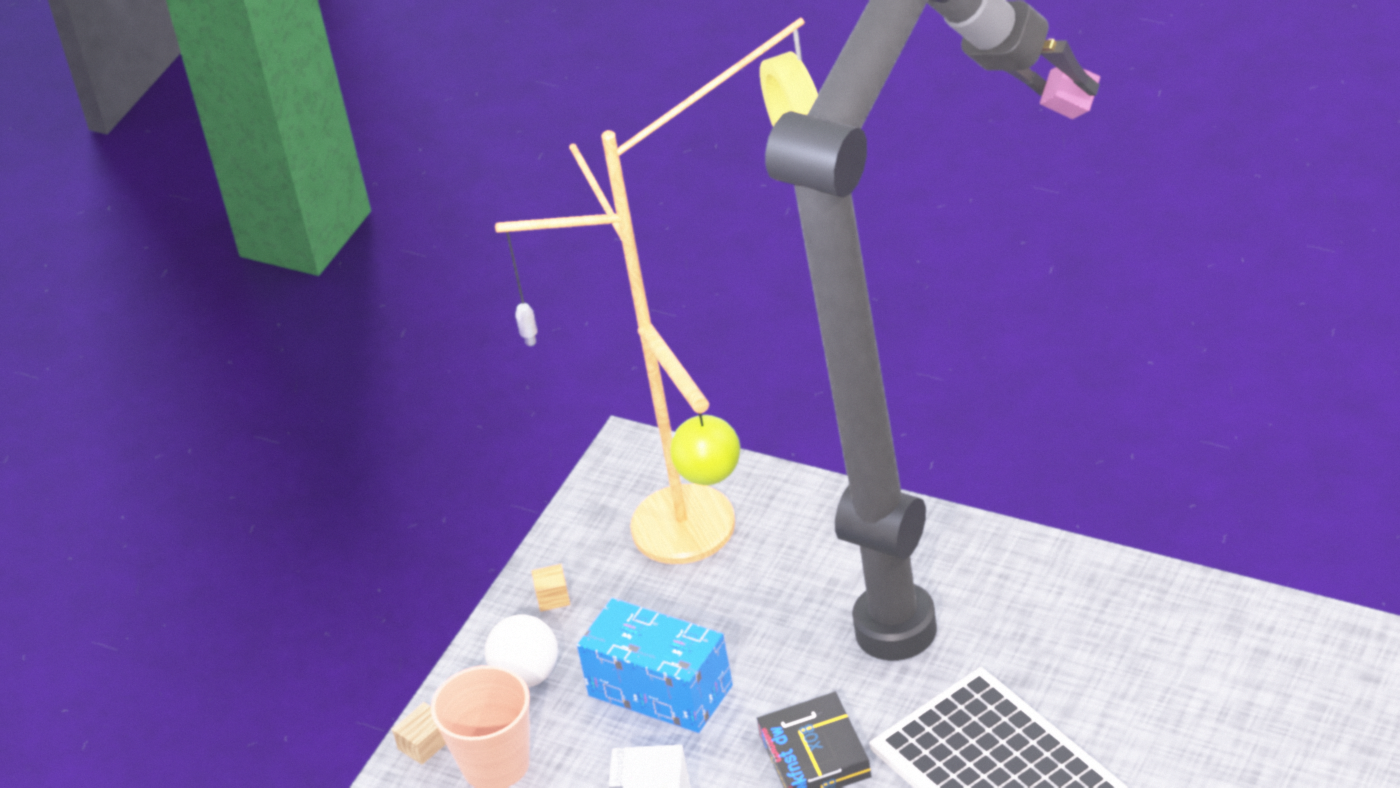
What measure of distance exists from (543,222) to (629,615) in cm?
38.0

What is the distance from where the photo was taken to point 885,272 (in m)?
4.836

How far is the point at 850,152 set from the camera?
2.918 meters

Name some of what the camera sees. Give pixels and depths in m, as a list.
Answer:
- cube (1066, 94): 3.354 m
- ball (705, 451): 3.196 m

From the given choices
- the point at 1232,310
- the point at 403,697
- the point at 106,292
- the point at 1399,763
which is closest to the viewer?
the point at 1399,763

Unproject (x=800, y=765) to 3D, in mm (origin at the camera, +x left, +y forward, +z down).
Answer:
(-89, 3208, 328)

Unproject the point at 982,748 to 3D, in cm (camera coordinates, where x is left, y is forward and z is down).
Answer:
(-25.0, 320.9, 31.3)

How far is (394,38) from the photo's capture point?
5.363m

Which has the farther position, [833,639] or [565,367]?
[565,367]

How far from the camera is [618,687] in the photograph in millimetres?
3302

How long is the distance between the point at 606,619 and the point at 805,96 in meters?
0.518

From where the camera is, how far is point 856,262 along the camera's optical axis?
3.005 meters

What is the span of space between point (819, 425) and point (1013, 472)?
10.56 inches

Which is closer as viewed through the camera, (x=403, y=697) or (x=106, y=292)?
(x=403, y=697)

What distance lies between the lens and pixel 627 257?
10.636ft

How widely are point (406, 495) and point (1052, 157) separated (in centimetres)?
102.1

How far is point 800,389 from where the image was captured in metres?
4.691

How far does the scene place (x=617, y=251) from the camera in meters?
4.940
